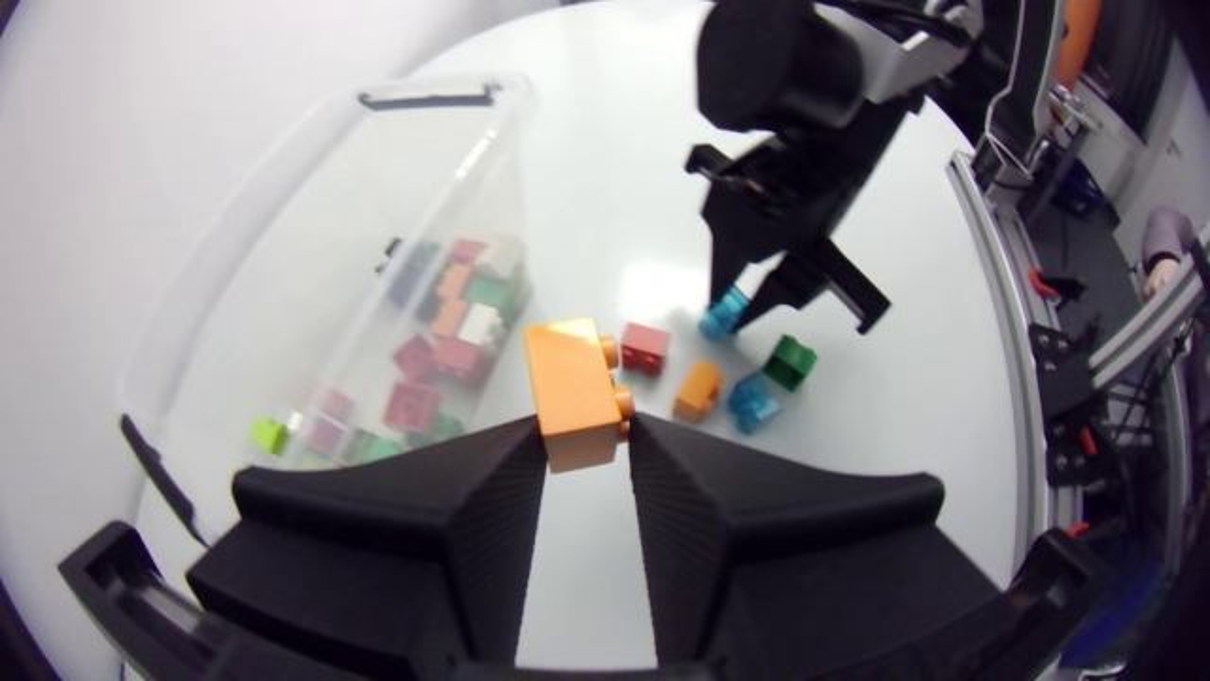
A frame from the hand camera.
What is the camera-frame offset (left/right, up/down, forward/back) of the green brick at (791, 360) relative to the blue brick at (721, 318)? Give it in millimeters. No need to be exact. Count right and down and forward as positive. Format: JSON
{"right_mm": 42, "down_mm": 28, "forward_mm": -32}
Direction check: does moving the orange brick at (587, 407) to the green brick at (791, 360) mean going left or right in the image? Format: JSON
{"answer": "right"}
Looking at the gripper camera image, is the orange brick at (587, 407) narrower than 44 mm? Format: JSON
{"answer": true}
